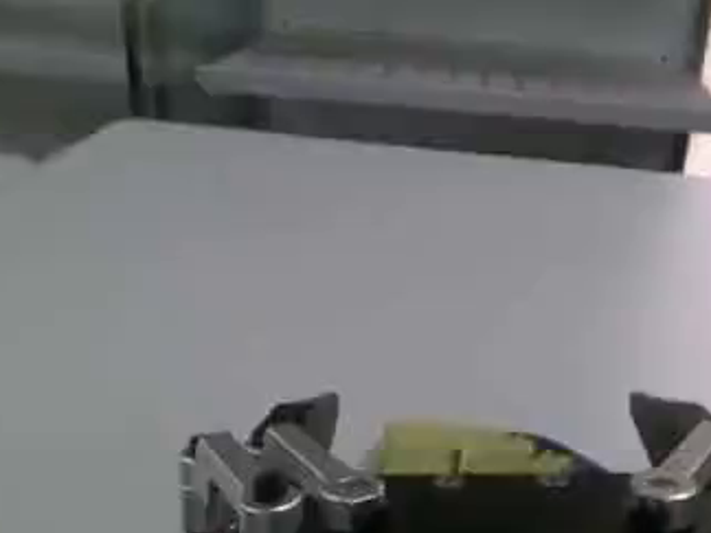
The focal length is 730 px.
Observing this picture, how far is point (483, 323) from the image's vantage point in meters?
0.408

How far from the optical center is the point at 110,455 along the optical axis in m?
0.313

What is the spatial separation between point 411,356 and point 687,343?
0.519 ft

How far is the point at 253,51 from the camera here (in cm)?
134.5

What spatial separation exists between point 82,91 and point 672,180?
1322mm

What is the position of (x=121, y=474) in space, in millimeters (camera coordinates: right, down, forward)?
(-91, 82, 303)

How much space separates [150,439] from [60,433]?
3.8 centimetres

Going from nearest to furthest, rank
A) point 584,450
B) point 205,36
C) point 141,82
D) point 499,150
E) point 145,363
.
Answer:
point 584,450 < point 145,363 < point 141,82 < point 205,36 < point 499,150

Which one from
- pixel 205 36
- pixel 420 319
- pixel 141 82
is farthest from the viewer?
pixel 205 36

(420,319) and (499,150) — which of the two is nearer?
(420,319)

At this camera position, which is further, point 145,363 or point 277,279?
point 277,279

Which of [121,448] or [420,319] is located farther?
[420,319]

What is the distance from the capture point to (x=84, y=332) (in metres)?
0.393

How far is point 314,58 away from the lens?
1310mm

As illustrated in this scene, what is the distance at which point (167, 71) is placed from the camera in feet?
3.735

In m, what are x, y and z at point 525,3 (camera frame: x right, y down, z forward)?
(0.342, -0.530, 1.403)

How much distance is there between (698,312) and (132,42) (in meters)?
0.940

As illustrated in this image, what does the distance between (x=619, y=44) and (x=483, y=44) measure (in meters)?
0.280

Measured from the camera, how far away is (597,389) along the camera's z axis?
0.355 m

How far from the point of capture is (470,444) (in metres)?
0.301

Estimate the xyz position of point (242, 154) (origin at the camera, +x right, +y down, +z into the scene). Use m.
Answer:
(-0.097, -0.099, 0.650)

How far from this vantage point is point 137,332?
39.4 centimetres

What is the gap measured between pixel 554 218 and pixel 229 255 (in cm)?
24.2
